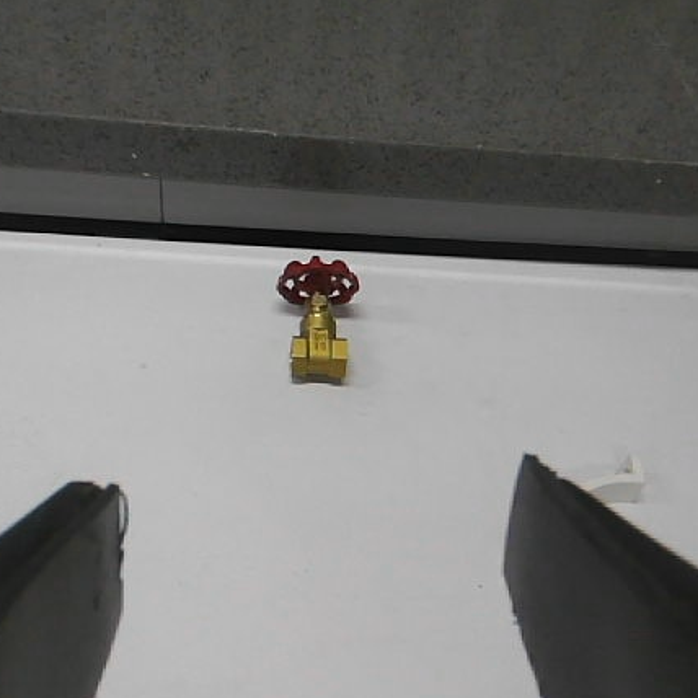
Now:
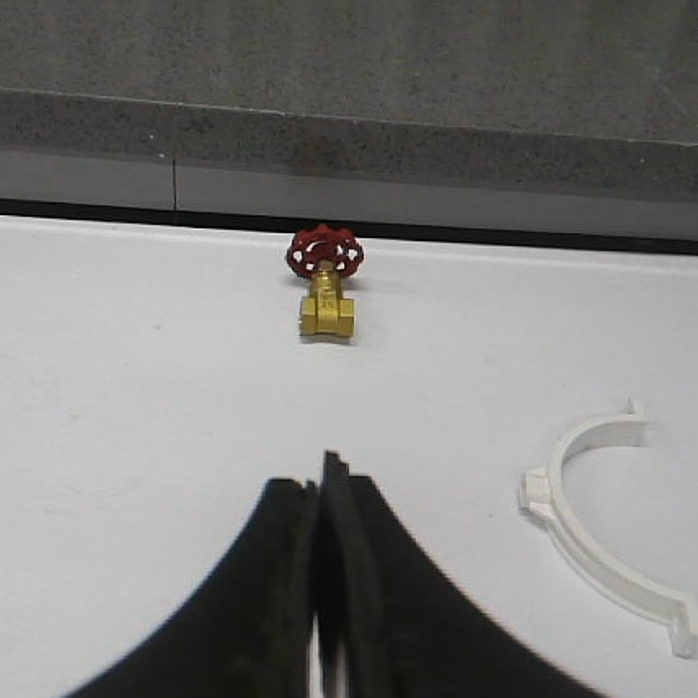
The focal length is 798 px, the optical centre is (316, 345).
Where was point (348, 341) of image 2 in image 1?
[340, 381]
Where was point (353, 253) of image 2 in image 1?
[347, 282]
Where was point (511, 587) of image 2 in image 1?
[496, 674]
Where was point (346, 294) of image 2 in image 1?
[340, 328]
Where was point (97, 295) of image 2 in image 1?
[80, 328]
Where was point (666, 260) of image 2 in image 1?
[678, 275]
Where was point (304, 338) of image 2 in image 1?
[294, 378]
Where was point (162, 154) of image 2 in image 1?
[146, 173]
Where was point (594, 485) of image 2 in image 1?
hidden
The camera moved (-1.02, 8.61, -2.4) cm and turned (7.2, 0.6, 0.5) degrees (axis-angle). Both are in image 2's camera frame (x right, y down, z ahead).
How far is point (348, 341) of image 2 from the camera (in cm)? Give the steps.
Same point in image 1: (340, 381)
Lens distortion: small
Corrected for the turn = (340, 381) rotated by (-7.2, -0.6, -0.5) degrees = (333, 482)
Shift in y = 482 − 341 = 141 px
Pixels from centre = 482 − 345 = 137 px
Depth = (focal length × move down − pixels from centre × move ahead) / shift = (798 × 8.61 − 137 × (-2.4)) / 141 = (6870.78 − (-328.8)) / 141 = 7199.58 / 141 = 51.1 cm
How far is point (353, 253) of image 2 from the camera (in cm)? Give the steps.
Same point in image 1: (347, 282)
Lens distortion: small
Corrected for the turn = (347, 282) rotated by (-7.2, -0.6, -0.5) degrees = (338, 382)
Shift in y = 382 − 253 = 129 px
Pixels from centre = 382 − 345 = 37 px
Depth = (focal length × move down − pixels from centre × move ahead) / shift = (798 × 8.61 − 37 × (-2.4)) / 129 = (6870.78 − (-88.8)) / 129 = 6959.58 / 129 = 54.0 cm
